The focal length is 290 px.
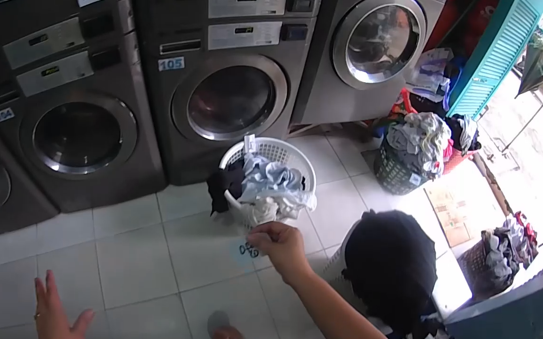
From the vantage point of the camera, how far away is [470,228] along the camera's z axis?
1.934m

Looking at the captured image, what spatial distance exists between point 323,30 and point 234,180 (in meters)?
0.809

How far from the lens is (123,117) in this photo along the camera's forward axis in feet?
3.681

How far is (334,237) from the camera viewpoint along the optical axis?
63.89 inches

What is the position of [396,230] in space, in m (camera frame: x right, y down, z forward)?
(0.498, 0.223, 1.051)

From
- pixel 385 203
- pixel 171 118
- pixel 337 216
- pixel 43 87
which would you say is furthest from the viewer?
pixel 385 203

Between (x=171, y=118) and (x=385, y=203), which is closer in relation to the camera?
(x=171, y=118)

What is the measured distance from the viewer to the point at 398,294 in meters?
0.968

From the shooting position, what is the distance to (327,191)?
1828mm

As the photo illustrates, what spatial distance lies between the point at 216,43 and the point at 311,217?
1107 millimetres

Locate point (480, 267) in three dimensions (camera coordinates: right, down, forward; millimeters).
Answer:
(1327, 532, 1388)

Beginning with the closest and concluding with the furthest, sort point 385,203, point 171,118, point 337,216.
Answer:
point 171,118
point 337,216
point 385,203

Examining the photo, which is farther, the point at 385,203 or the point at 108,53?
the point at 385,203

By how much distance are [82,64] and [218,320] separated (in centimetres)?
129.2

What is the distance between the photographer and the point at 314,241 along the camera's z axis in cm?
156.6

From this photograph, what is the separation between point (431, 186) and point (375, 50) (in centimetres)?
124.4

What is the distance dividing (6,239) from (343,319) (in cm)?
216.3

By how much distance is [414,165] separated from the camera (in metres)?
1.693

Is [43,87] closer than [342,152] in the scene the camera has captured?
Yes

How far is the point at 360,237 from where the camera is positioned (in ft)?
3.596

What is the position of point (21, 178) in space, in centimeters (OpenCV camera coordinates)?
(-125.3, -0.7, 106.8)

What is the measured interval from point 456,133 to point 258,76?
4.671 feet

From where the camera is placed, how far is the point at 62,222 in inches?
56.65
